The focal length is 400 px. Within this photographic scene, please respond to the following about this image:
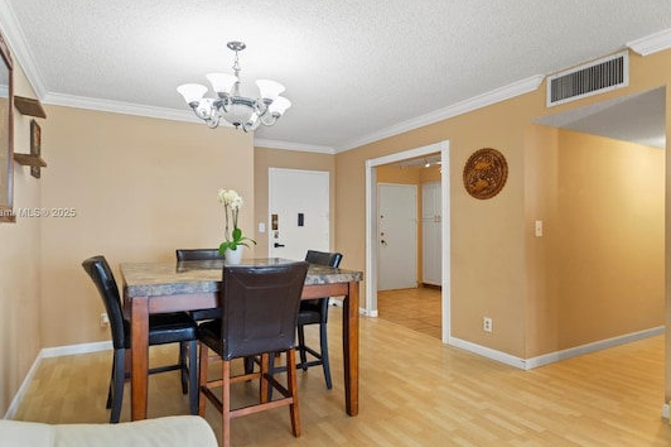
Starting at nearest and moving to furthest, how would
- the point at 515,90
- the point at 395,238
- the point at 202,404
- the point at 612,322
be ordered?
the point at 202,404
the point at 515,90
the point at 612,322
the point at 395,238

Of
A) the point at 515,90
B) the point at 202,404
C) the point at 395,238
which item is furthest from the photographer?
the point at 395,238

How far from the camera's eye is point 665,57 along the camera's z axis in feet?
8.23

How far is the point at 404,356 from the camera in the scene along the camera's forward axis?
11.7ft

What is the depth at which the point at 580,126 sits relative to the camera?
3478 millimetres

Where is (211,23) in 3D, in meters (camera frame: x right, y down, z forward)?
(-0.71, -1.13, 2.22)

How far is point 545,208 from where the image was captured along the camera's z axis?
3.44m

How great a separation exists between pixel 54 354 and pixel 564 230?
15.0ft

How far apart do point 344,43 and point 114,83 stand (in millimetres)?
1971

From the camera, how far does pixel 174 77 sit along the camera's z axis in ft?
10.0

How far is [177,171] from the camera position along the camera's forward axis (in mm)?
3981

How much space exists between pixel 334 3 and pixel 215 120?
115cm

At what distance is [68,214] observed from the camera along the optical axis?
3.49m

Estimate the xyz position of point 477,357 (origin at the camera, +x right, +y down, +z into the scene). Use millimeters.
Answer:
(1224, 1161, 3575)

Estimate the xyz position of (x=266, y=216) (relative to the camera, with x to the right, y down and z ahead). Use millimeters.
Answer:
(-921, -96, 5303)

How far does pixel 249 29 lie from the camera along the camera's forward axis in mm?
2300

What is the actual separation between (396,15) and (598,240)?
117 inches

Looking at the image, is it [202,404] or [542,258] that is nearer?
[202,404]

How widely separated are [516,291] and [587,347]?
3.33 feet

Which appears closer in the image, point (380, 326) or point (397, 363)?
point (397, 363)

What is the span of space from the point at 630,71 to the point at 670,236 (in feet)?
3.56

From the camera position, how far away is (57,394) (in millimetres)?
2665

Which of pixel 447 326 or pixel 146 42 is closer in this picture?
pixel 146 42
